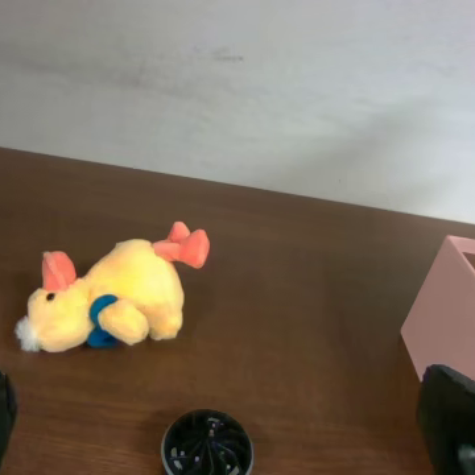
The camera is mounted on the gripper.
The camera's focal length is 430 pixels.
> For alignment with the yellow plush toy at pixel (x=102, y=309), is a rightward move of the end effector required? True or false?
False.
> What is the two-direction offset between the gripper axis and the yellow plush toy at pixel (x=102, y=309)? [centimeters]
Left: 8.1 centimeters; down: 10.0 centimeters.
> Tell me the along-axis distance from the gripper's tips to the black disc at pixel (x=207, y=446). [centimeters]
8.8 centimeters.
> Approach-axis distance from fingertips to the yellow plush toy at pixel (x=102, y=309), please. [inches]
6.7 inches.
